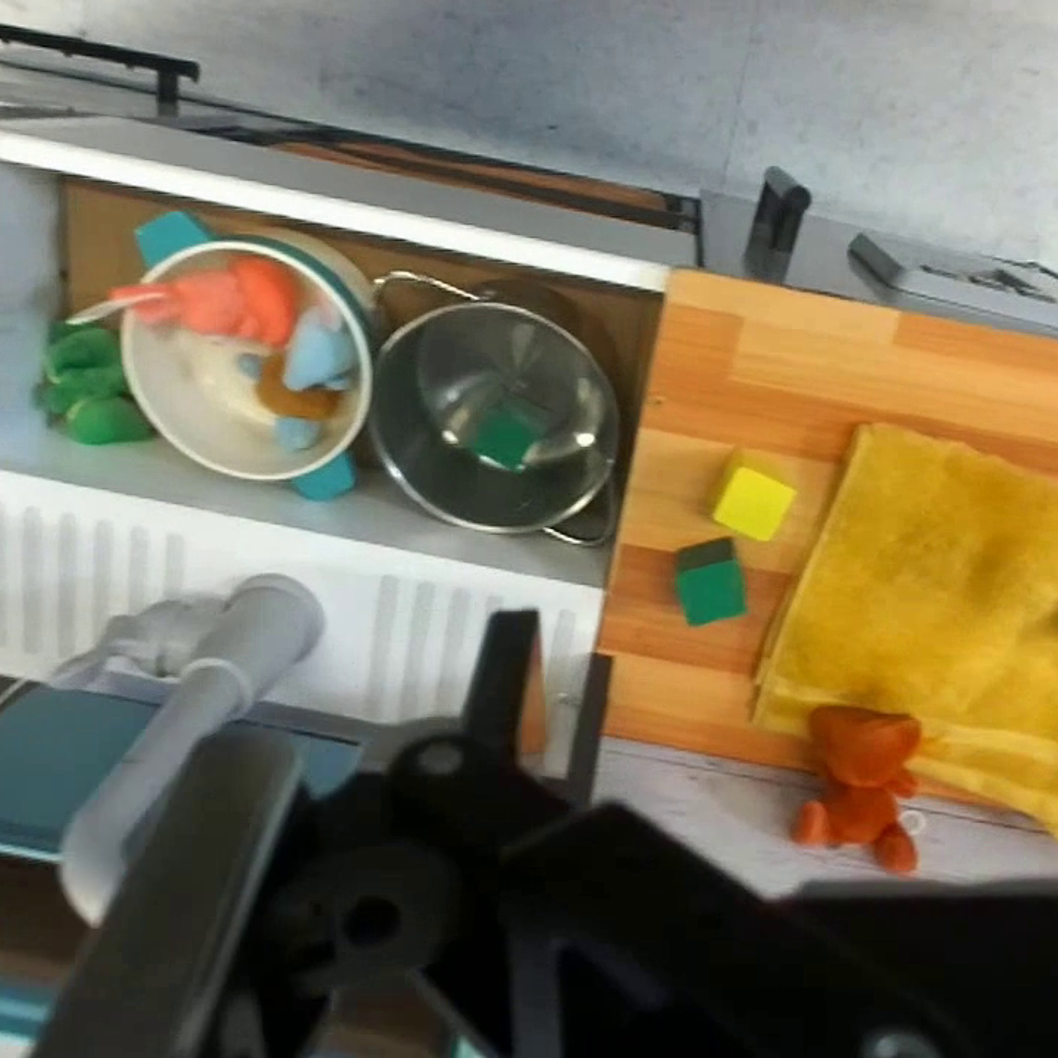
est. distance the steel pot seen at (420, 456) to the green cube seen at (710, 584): 17.1 cm
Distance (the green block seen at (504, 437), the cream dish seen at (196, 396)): 17.0 cm
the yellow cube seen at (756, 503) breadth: 3.3 cm
